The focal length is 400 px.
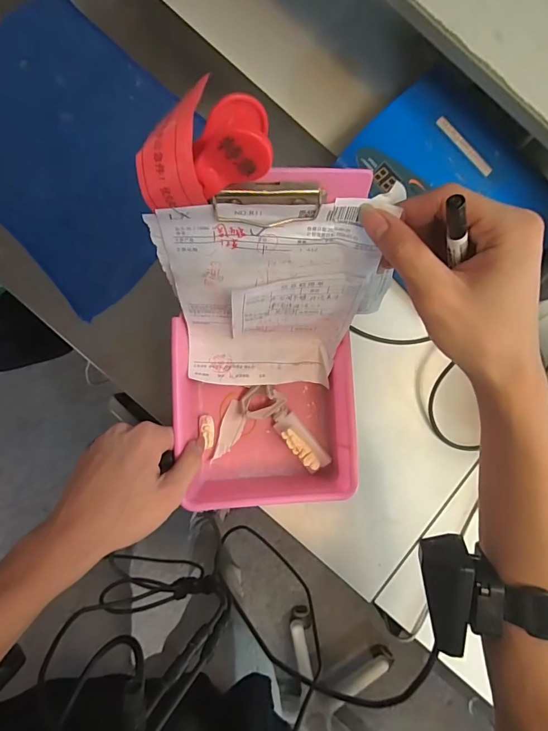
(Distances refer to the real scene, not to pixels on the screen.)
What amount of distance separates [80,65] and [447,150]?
0.419 meters

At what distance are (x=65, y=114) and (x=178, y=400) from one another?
35.3 cm

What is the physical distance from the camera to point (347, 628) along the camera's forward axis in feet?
4.164

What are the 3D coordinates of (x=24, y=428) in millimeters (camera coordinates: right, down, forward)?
(-777, 196, 1250)

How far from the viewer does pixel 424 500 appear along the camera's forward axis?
460mm

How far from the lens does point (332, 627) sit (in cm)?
127.7

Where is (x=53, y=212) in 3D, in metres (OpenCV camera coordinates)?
(-0.237, -0.165, 0.431)

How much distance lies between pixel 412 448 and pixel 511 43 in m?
0.406

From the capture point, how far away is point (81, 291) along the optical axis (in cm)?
43.4

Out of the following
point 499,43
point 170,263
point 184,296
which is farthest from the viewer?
point 499,43

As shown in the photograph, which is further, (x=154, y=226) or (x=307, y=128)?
(x=307, y=128)

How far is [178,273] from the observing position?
0.946 ft

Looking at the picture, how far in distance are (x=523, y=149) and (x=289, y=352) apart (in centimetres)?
35.6

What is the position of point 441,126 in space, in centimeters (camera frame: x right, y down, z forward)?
(17.2, -24.7, 41.4)

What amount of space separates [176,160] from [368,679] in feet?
4.951

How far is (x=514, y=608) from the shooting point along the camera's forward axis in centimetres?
24.7

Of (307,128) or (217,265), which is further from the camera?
(307,128)

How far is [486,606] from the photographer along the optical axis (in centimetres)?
24.5

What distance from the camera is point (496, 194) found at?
1.365 ft

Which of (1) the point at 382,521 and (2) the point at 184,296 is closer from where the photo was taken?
(2) the point at 184,296

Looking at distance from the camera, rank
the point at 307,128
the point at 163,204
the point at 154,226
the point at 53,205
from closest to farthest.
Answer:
1. the point at 163,204
2. the point at 154,226
3. the point at 53,205
4. the point at 307,128

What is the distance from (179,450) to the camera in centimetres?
34.3

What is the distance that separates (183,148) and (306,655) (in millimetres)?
1366
